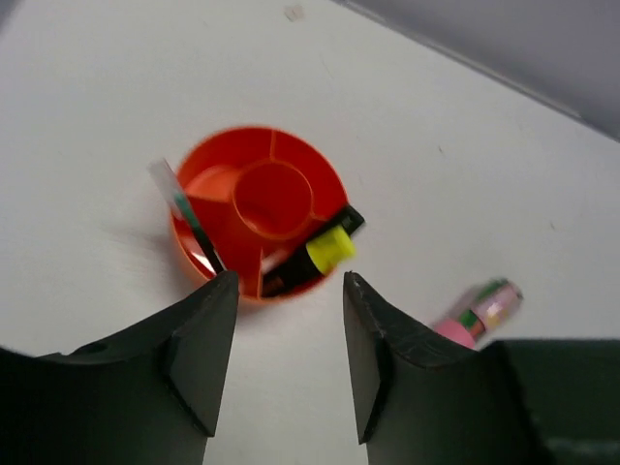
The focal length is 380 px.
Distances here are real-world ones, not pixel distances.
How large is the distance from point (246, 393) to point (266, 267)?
12.3 centimetres

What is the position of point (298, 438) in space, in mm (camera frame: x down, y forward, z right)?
(189, 353, -4)

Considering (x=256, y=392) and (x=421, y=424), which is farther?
(x=256, y=392)

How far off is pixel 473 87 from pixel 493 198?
17.7 centimetres

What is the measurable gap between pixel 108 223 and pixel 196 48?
22.6 centimetres

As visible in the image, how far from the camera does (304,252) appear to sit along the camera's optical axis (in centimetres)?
30.9

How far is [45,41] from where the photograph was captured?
1.248 ft

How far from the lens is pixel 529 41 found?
56.2 cm

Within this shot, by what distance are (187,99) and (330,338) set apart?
0.298m

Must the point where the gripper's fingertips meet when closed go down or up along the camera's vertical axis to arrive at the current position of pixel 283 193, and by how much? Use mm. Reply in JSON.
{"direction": "up", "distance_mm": 52}

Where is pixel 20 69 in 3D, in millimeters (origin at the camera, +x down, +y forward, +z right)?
(-162, 365, -274)

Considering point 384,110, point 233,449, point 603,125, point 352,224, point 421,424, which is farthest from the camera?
point 603,125

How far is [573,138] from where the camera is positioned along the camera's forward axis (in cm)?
60.8

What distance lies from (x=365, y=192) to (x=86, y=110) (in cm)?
30.8

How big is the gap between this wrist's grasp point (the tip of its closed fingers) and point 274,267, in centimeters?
17.3

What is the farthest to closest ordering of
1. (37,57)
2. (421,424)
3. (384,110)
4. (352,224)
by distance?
(384,110) > (37,57) > (352,224) > (421,424)

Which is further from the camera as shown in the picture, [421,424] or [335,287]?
[335,287]

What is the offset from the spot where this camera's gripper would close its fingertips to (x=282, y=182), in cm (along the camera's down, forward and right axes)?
(-6.0, 15.6, -1.1)

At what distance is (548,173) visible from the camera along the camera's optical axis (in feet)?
1.857

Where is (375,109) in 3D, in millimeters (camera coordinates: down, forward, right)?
(-164, 492, 94)

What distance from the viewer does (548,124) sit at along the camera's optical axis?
59.7cm

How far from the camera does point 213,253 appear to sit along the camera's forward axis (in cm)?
29.9

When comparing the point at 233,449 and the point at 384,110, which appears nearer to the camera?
the point at 233,449

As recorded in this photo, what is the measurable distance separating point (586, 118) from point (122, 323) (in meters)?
0.779

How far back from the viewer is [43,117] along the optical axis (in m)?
0.359

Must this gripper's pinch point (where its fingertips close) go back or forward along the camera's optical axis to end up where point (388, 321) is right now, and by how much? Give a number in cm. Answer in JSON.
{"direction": "back", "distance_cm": 5.7}

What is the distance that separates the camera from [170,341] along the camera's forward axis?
79 millimetres
